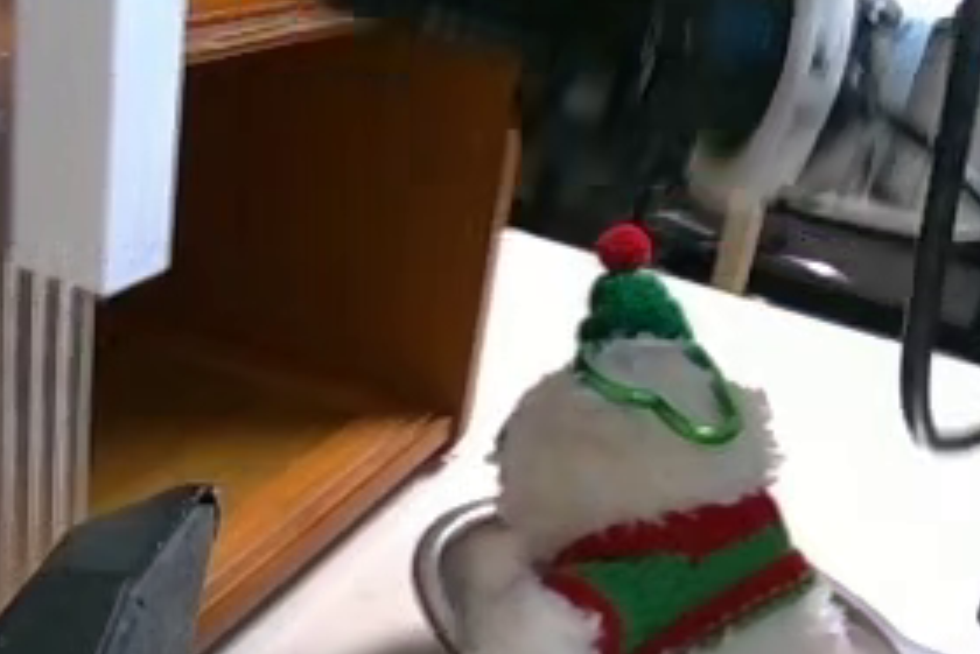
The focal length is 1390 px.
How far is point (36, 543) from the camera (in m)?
0.260
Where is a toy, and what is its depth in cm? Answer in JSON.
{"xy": [642, 596], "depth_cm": 33.5}
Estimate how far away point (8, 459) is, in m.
0.242
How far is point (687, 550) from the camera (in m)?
0.334
